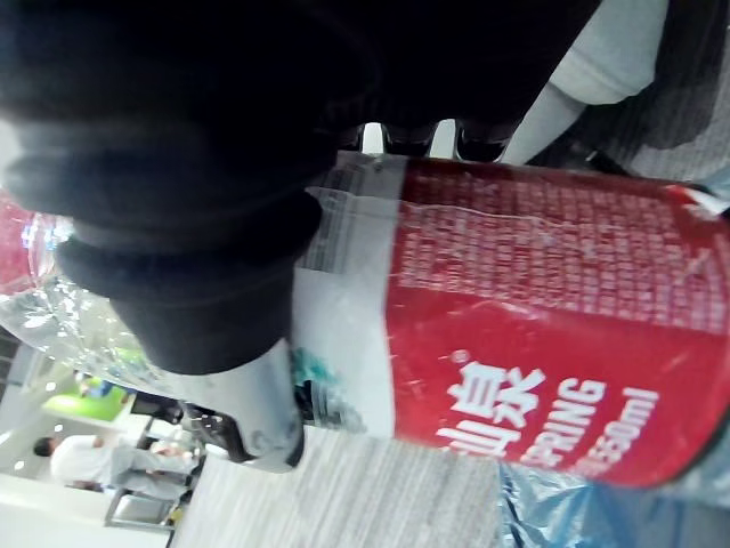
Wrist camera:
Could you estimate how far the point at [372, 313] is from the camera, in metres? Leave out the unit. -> 0.066
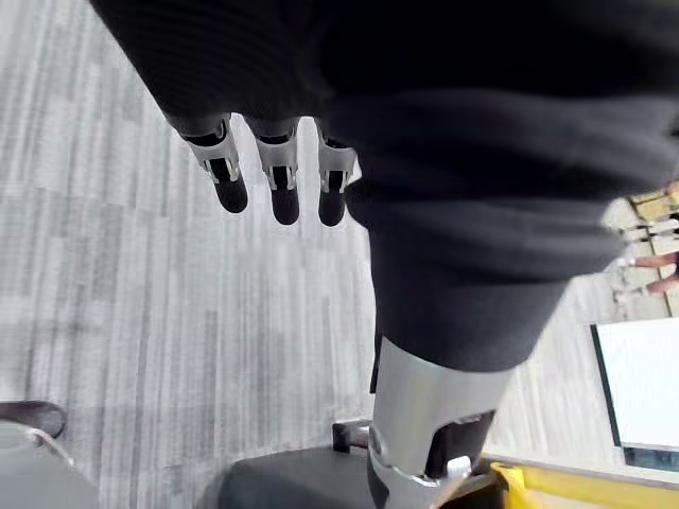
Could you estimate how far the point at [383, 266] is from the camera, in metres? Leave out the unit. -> 0.075
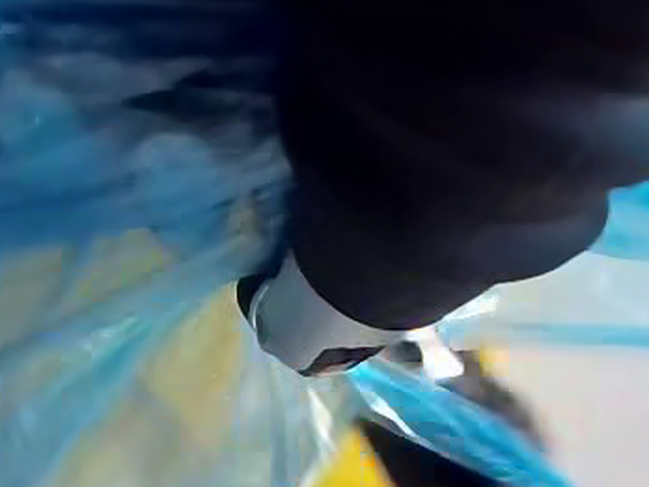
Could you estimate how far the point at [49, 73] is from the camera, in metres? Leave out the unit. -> 0.108
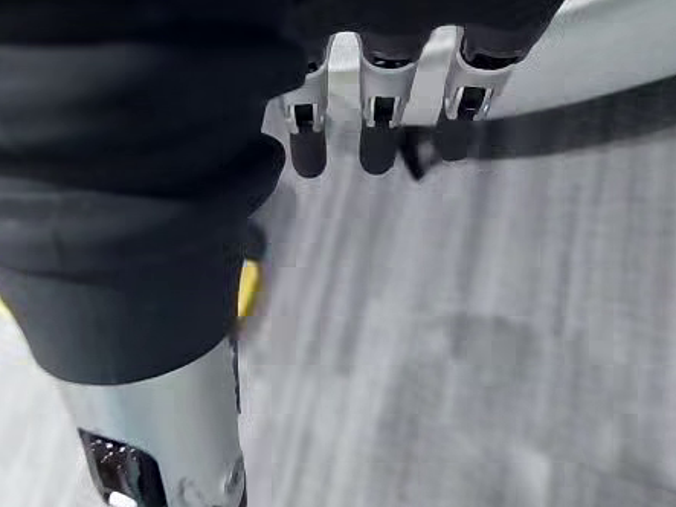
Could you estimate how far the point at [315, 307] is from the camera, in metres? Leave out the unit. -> 0.857
